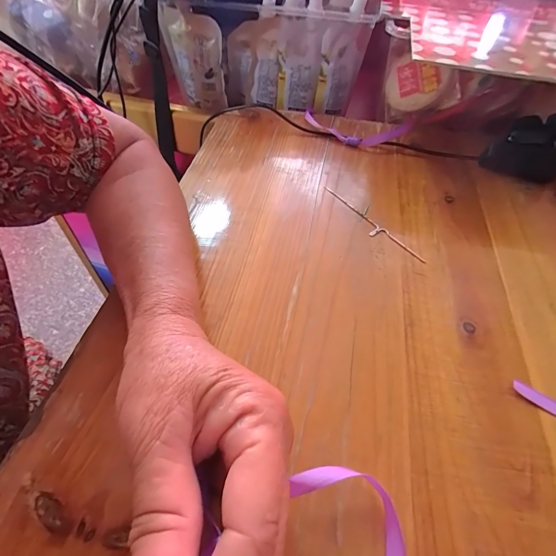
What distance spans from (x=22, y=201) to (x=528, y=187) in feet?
1.502

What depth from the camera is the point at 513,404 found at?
0.212m

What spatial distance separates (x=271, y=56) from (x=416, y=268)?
1.187 ft

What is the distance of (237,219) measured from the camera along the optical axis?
30.7 centimetres

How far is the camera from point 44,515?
17.3cm

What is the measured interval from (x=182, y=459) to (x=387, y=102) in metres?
0.489

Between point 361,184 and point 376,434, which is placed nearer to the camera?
point 376,434

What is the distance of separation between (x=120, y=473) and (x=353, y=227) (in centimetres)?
25.3

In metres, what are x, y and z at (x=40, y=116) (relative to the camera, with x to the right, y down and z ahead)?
(-0.147, -0.100, 0.210)

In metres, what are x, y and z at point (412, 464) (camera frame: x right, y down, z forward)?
(0.075, 0.104, 0.189)

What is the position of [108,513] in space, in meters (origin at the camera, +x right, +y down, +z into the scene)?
(-0.087, 0.120, 0.174)

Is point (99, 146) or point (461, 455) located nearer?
point (461, 455)

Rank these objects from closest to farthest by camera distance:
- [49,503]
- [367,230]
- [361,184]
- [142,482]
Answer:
1. [142,482]
2. [49,503]
3. [367,230]
4. [361,184]

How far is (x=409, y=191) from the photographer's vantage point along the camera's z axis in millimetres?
350

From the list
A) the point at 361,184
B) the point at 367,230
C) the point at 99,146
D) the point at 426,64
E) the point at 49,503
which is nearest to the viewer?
the point at 49,503

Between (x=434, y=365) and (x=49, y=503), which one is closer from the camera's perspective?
(x=49, y=503)

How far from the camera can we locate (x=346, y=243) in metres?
0.297

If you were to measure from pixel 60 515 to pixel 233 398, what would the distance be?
0.417ft

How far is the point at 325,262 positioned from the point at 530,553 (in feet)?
0.673

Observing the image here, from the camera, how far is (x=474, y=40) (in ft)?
1.858

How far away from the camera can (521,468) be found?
0.190m

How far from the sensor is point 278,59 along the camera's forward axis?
455 millimetres

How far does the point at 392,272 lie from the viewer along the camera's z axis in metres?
0.277
